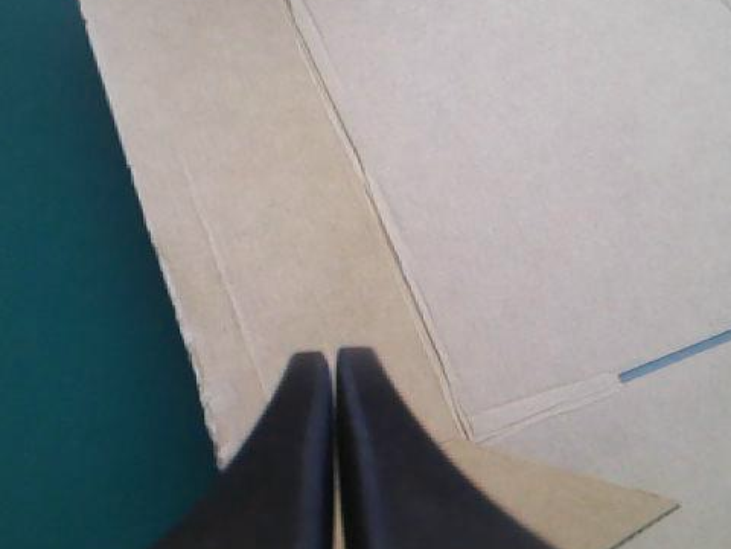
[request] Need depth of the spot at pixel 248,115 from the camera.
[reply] 31.3 centimeters, roughly.
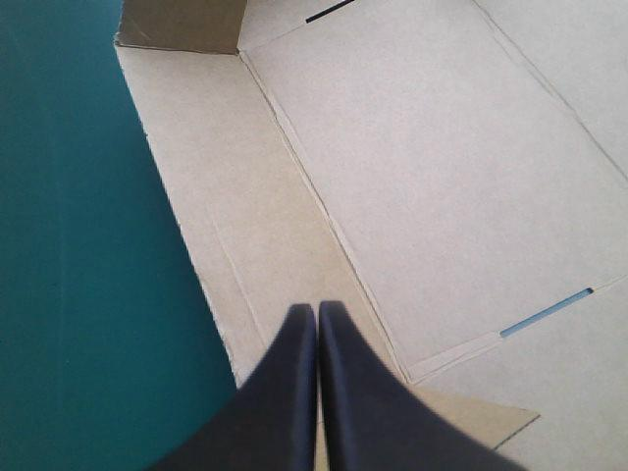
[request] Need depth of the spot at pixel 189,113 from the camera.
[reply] 33.5 centimeters, roughly.
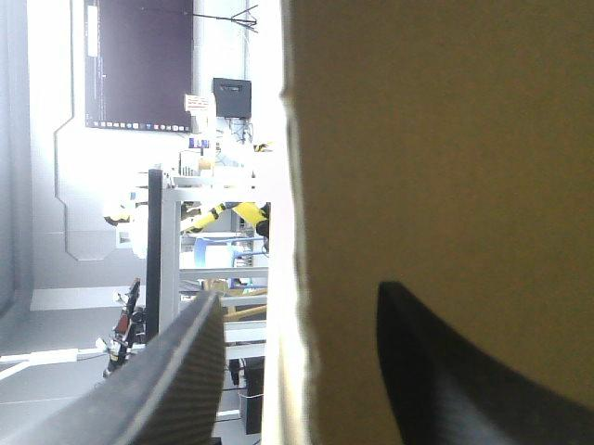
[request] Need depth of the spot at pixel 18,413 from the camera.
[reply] 389.4 centimeters, roughly.
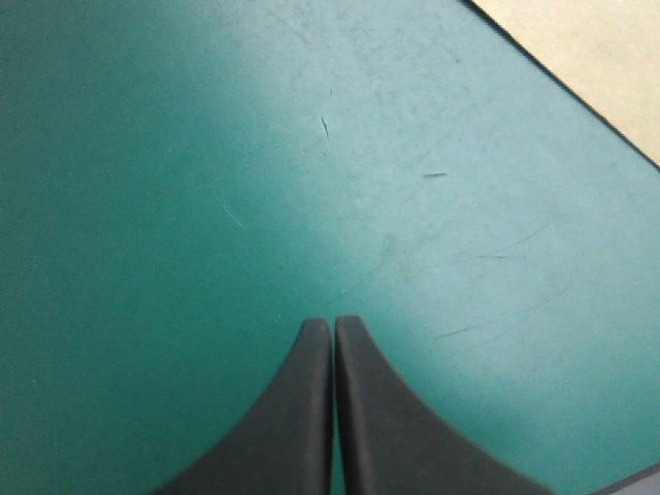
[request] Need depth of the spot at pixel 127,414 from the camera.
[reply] 20.8 centimeters, roughly.
